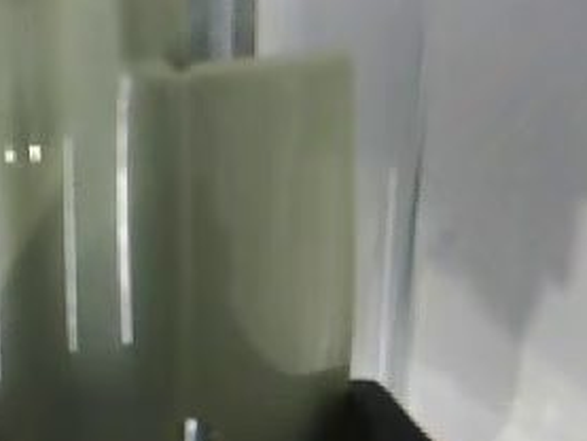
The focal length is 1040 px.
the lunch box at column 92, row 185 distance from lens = 9.2 centimetres
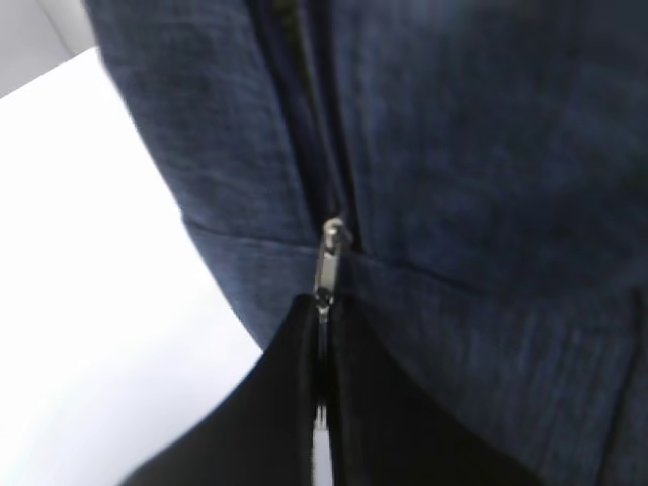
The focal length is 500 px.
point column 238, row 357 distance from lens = 20.0 centimetres
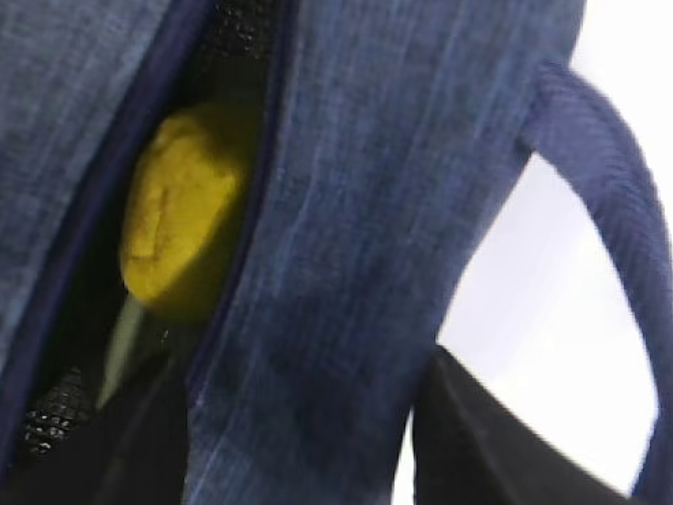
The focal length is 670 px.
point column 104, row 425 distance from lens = 8.8 centimetres
